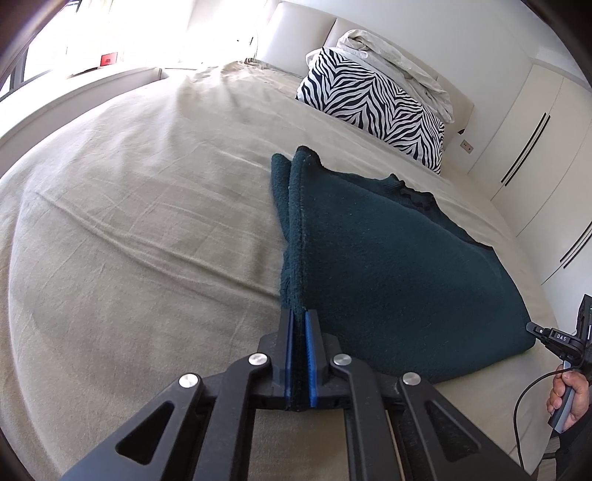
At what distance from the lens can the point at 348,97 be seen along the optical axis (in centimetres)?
59.6

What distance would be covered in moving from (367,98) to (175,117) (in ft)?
2.06

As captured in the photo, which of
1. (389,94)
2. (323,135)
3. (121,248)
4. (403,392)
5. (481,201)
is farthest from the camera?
(481,201)

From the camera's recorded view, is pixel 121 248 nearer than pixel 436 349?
Yes

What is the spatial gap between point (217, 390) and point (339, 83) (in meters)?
0.82

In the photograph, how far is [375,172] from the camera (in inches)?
14.36

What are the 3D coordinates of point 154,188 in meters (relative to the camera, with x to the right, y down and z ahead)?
(-0.120, -0.057, 0.158)

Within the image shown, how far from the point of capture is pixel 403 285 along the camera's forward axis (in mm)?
189

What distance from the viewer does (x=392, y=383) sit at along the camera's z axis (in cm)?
6.7

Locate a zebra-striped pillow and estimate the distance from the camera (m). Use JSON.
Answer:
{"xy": [374, 103], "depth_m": 0.607}

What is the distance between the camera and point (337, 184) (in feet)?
0.84

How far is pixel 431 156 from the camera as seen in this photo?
2.214 ft

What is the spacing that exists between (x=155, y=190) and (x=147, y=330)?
11.7 centimetres

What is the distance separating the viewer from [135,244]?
0.408 feet

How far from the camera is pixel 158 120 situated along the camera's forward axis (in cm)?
23.4

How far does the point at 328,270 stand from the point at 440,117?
1.05 metres

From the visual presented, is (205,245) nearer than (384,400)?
No

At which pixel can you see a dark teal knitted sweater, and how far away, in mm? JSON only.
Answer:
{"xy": [389, 266], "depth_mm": 194}

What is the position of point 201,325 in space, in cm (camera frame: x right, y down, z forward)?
(-5.3, 3.9, 11.6)
